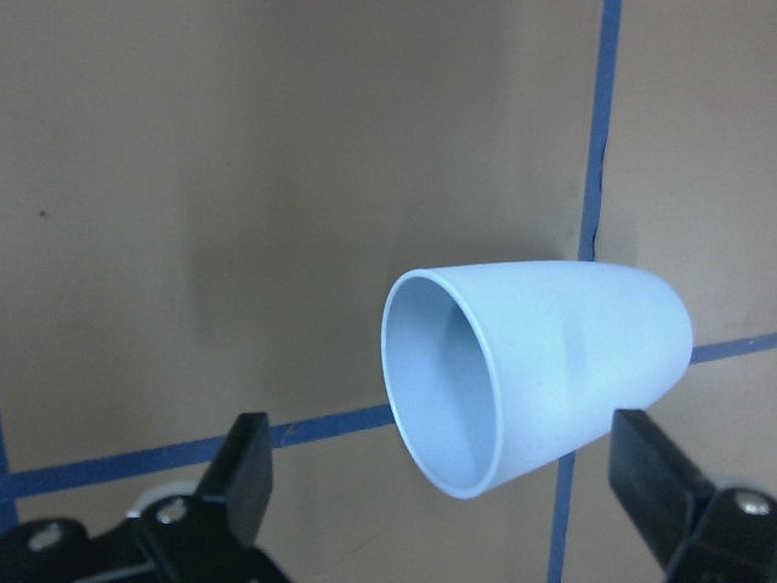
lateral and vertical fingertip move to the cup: right: 2.2 cm; up: 1.6 cm
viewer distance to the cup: 16.7 cm
